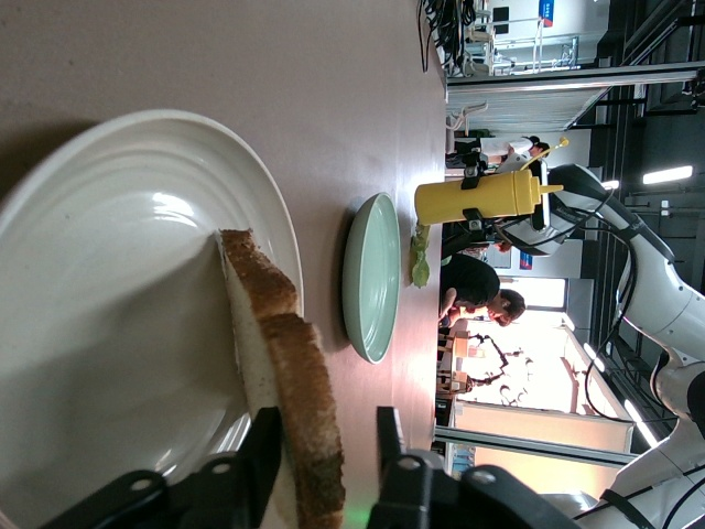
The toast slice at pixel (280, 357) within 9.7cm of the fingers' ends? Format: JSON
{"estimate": true}
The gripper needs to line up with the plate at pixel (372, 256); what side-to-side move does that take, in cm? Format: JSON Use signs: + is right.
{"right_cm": 3}
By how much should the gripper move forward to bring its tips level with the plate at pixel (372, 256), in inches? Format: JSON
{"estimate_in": 15}
